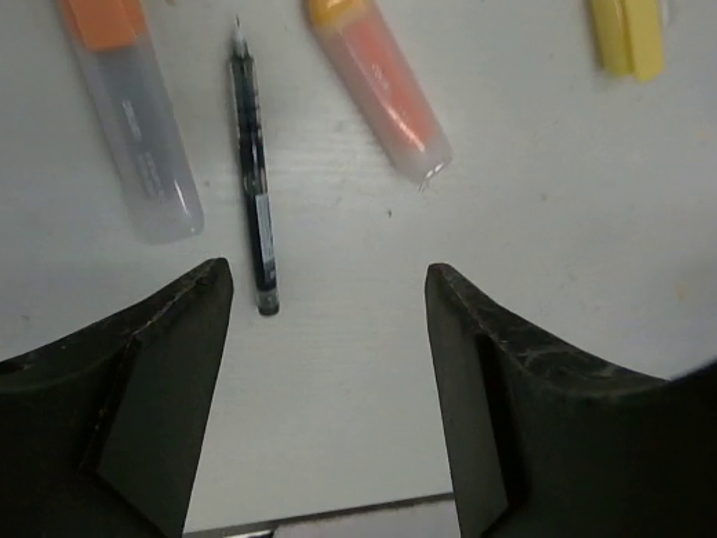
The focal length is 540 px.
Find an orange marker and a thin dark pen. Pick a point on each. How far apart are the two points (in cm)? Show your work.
Orange marker: pixel (370, 55), depth ≈ 19.9 cm
Thin dark pen: pixel (253, 171), depth ≈ 21.1 cm
Difference in the image plane ≈ 6.2 cm
Depth difference = 21.1 − 19.9 = 1.2 cm
Total distance = √(difference in the image plane² + depth difference²) = √(6.2² + 1.2²) = 6.3 cm
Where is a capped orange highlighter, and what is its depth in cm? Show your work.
Pixel: (115, 55)
Opposite edges: (81, 73), (154, 50)
Size in the image = √((154 − 81)² + (73 − 50)²) = 77 px
Real size ≈ 2.5 cm
Depth = focal length × real size / size in the image = 540 × 2.5 / 77 = 17.5 cm
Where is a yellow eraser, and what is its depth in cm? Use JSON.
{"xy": [628, 21], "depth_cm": 22.2}
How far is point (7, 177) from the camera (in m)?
0.191
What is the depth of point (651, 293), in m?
0.319
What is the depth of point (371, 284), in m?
0.257
